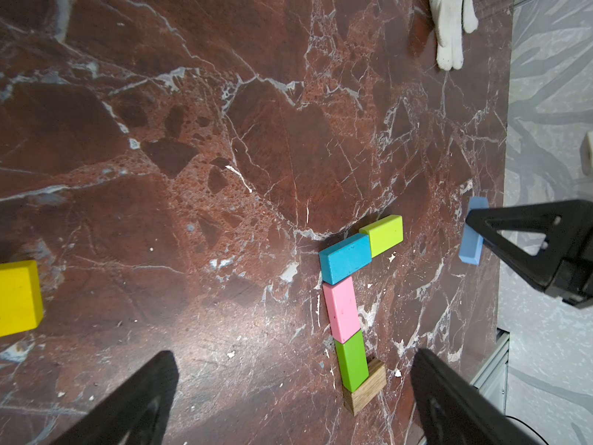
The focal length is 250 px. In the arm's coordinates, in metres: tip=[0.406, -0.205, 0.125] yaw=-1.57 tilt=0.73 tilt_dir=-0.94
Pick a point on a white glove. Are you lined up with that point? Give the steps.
White glove: pixel (450, 34)
Where the gripper would land if lowered straight down: (206, 286)
Gap right in the image ≈ 0.327 m
Gap up in the image ≈ 0.274 m
Image right, in the arm's axes = (cos(yaw), sin(yaw)) = (cos(-1.57), sin(-1.57)) = (0.001, -1.000)
Image up, in the arm's axes = (-sin(yaw), cos(yaw)) = (1.000, 0.001)
Move = gap right · image right + gap up · image up = 0.327 · (0.001, -1.000) + 0.274 · (1.000, 0.001) = (0.274, -0.327) m
New position = tip + move = (0.406, -0.205) + (0.274, -0.327) = (0.680, -0.532) m
Distance to move = √(0.274² + (-0.327)²) = 0.427 m
Lined up (within 0.02 m)? 0.427 ≥ 0.02, so no
